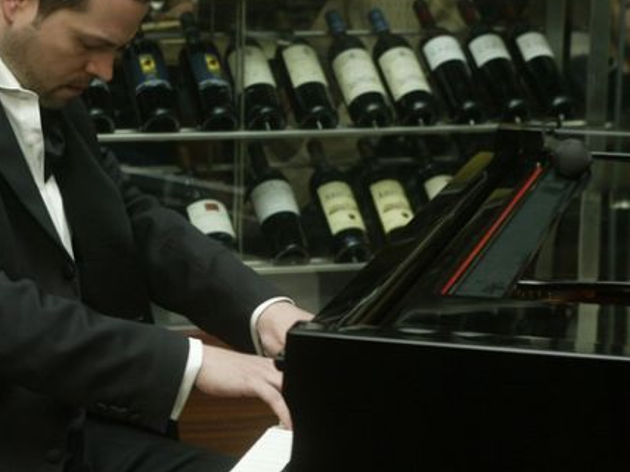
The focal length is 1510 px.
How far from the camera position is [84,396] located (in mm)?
1839

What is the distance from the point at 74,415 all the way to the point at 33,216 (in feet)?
0.91

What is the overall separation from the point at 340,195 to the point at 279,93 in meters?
0.31

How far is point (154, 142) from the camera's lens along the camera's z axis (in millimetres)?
3916

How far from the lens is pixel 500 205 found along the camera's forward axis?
2.13 meters

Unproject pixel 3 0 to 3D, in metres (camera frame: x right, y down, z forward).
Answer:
(-0.42, -0.32, 2.04)

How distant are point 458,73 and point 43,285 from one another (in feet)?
6.91

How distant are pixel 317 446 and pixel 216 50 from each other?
248 centimetres

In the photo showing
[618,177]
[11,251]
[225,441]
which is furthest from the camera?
[225,441]

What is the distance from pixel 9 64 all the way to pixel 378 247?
201 cm

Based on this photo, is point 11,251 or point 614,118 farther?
point 614,118

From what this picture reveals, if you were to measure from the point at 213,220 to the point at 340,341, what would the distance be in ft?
7.87

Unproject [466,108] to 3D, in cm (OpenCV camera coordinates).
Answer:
(39, -33, 388)

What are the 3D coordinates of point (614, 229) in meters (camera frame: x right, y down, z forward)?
(0.44, -0.01, 2.22)

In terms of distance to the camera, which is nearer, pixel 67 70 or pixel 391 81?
pixel 67 70

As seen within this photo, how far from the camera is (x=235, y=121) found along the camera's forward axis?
3775mm

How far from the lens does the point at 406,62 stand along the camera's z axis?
152 inches

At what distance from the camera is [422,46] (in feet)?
13.1

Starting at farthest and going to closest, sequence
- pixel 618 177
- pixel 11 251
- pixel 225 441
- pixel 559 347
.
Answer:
pixel 225 441 → pixel 618 177 → pixel 11 251 → pixel 559 347

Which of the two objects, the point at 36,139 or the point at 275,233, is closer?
the point at 36,139

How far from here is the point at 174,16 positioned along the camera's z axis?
3792 mm

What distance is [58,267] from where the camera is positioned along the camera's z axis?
205cm

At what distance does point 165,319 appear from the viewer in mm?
3838
